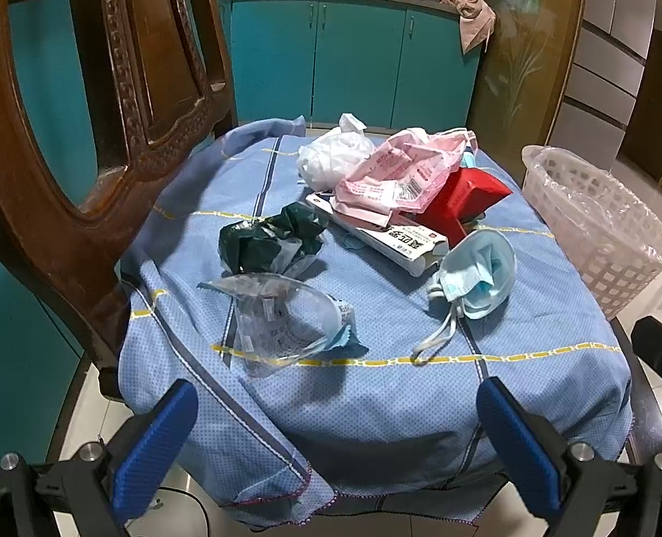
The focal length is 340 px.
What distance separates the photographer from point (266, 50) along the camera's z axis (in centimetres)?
139.9

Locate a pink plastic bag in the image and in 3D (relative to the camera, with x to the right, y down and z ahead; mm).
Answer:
[399, 175], at (58, -81, 280)

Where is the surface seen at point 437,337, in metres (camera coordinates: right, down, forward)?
(0.072, 0.046, 0.219)

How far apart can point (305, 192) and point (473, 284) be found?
8.25 inches

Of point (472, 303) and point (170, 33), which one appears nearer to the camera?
point (472, 303)

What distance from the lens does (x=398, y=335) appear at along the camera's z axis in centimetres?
22.2

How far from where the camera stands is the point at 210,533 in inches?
16.05

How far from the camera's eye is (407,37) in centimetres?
135.1

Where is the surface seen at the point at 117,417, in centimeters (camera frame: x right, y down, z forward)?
(-44.3, 29.9, 54.3)

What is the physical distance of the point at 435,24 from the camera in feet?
4.22

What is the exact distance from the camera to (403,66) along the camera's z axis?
1460mm

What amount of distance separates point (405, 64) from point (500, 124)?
21.95 inches

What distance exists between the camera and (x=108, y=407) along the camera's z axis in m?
0.55

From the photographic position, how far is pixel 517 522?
16.66 inches

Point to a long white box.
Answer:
[394, 240]

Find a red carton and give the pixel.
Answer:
[466,203]

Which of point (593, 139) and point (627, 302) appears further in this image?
point (593, 139)

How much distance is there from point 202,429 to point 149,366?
0.162ft

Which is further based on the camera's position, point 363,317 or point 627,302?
point 627,302

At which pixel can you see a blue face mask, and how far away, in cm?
(482, 278), 21.3 cm

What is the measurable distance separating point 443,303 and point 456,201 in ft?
0.29

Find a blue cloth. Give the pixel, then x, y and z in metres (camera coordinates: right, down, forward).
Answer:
[378,372], at (0.029, 0.064, 0.200)

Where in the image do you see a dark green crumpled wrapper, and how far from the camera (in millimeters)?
(268, 246), 216 millimeters
